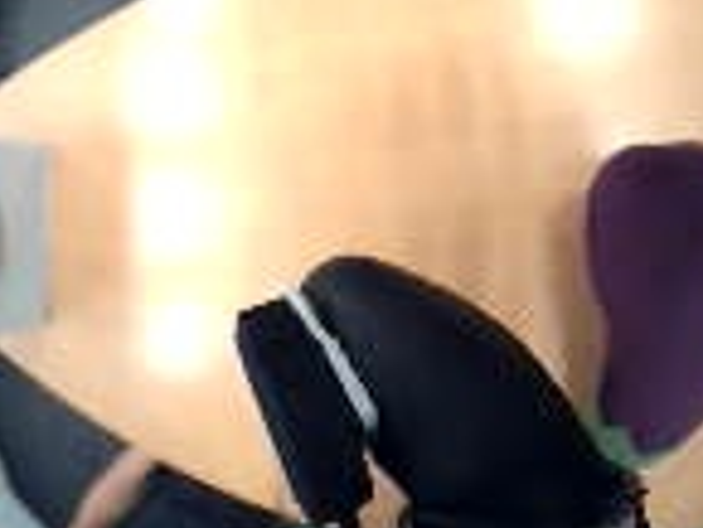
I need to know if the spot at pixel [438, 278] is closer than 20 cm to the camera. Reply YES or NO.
NO.
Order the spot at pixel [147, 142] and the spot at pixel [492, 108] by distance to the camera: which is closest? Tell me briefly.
The spot at pixel [492, 108] is closer to the camera.
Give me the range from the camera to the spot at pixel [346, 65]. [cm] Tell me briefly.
Roughly 22.3 cm from the viewpoint.
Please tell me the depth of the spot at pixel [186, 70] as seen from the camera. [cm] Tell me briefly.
The spot at pixel [186, 70] sits about 25.9 cm away.
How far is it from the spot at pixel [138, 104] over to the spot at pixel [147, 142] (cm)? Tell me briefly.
It comes to 4.2 cm.
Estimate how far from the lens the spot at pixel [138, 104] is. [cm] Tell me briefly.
The camera is 28.2 cm from the spot at pixel [138, 104].
